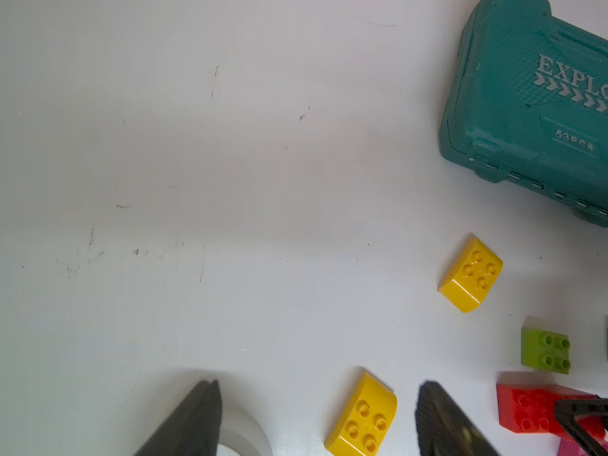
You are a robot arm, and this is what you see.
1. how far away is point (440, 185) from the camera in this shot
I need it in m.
0.319 m.
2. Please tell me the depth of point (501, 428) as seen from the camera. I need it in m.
0.275 m.
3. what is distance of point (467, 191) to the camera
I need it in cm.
32.0 cm.
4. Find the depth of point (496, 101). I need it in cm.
28.5 cm.
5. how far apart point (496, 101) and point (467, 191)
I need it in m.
0.084 m.
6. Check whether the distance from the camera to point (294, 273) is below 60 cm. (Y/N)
Y.
